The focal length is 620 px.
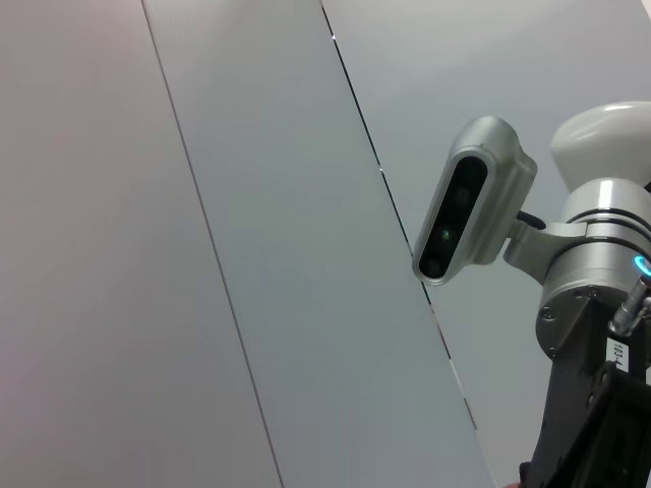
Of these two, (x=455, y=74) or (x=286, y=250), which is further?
(x=455, y=74)

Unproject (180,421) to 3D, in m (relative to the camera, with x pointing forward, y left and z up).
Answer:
(0.490, 0.108, -0.138)

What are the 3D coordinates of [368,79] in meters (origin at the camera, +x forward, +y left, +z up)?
(0.926, -0.074, 0.249)

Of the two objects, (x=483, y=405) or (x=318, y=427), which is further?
(x=483, y=405)

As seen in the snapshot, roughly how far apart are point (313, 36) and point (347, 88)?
0.297 ft

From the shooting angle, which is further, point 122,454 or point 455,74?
point 455,74

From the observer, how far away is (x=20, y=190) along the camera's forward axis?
45.0cm

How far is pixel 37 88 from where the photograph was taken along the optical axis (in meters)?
0.49

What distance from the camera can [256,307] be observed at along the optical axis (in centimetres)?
60.9

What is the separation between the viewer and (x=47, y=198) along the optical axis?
46.5 centimetres

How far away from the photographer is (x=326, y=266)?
0.73 m

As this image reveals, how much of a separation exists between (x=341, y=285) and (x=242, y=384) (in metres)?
0.22

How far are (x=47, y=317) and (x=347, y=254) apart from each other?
16.26 inches

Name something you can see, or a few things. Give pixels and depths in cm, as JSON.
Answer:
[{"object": "grey wall", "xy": [204, 245], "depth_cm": 58.1}]

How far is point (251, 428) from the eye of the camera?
1.798 feet

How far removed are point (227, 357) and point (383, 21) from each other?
58.4 cm

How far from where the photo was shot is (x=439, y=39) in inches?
34.15

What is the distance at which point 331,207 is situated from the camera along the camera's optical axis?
2.574 feet
